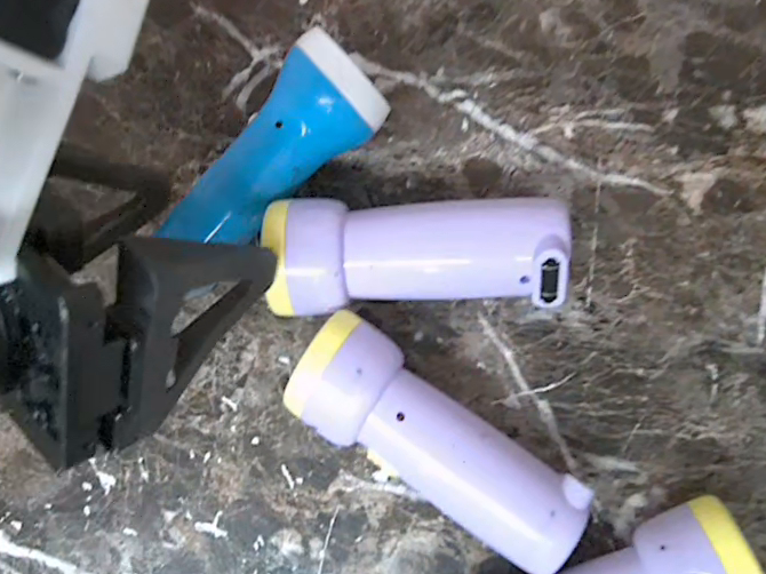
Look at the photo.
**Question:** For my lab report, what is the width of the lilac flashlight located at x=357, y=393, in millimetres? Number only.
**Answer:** 35

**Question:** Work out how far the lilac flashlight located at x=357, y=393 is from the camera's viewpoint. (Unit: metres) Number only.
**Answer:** 0.292

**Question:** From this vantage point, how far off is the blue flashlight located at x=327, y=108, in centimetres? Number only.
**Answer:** 30.5

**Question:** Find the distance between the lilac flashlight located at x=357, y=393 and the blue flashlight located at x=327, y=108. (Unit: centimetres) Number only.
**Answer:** 10.6

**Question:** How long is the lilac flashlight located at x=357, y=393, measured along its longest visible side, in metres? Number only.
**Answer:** 0.118

